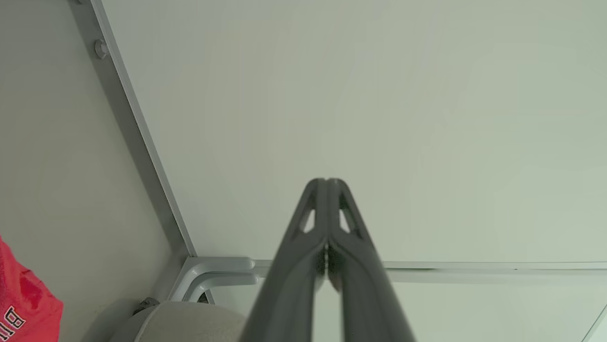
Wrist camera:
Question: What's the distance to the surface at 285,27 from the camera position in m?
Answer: Looks like 0.552 m.

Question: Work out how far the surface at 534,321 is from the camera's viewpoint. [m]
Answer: It's about 0.893 m away.

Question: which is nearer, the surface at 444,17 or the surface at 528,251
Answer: The surface at 444,17 is closest.

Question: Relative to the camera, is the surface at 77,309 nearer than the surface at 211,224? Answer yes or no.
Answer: yes

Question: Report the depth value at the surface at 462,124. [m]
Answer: Its depth is about 0.608 m.

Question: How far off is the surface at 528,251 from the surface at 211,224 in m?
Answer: It comes to 0.760 m.

